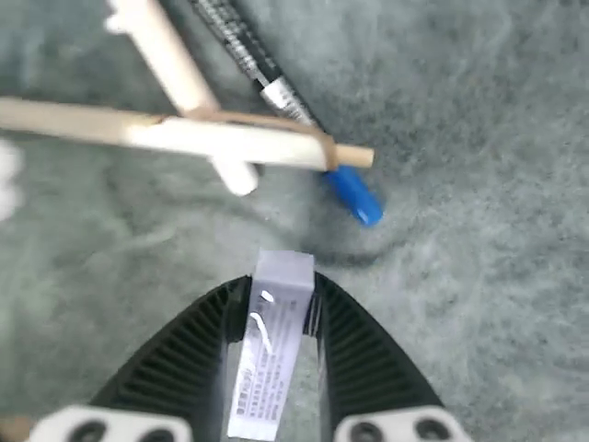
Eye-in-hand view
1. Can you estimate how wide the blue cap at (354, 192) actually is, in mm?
Around 11 mm.
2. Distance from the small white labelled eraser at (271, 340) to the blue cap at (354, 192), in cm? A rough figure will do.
Around 6 cm.
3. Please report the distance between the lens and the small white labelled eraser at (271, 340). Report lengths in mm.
Around 125 mm.
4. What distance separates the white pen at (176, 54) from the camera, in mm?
Around 134 mm.
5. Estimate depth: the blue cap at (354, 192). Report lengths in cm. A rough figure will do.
Around 15 cm.
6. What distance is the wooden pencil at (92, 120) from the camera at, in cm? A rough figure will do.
Around 14 cm.
